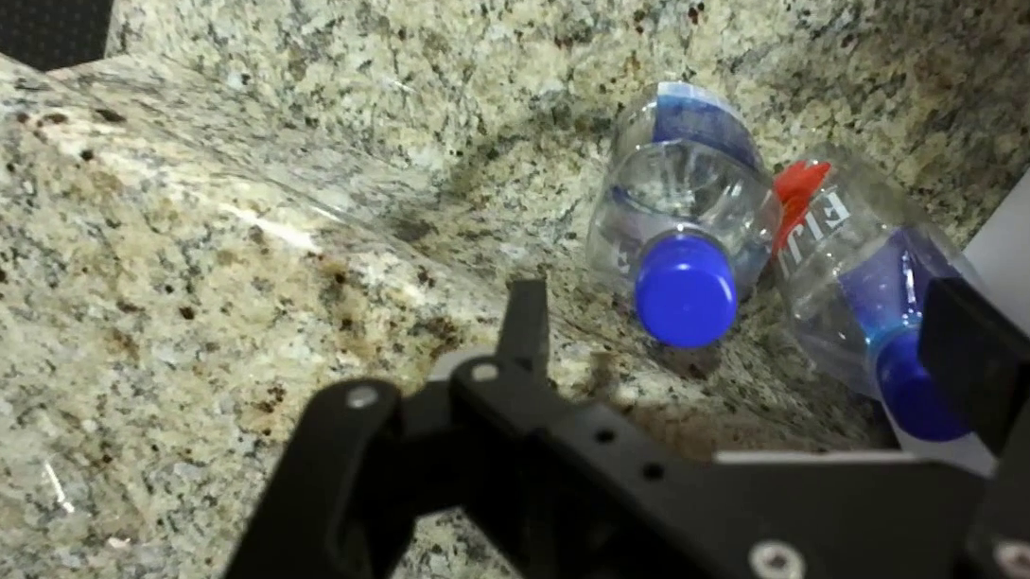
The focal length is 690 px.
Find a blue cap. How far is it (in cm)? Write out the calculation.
Pixel: (683, 284)
Edges: (686, 235), (686, 346)
Size in the image = 346 − 235 = 111 px
Real size ≈ 3.3 cm
Depth = focal length × real size ÷ size in the image = 690 × 3.3 ÷ 111 = 20.5 cm
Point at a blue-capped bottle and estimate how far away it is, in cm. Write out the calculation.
Pixel: (687, 213)
Edges: (601, 193), (771, 239)
Size in the image = √((771 − 601)² + (239 − 193)²) = 176 px
Real size ≈ 6.3 cm
Depth = focal length × real size ÷ size in the image = 690 × 6.3 ÷ 176 = 24.7 cm
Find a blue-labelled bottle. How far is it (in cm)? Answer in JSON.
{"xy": [864, 249], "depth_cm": 24.6}
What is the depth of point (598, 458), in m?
0.09
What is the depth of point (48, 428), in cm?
31.8
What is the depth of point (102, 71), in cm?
32.2
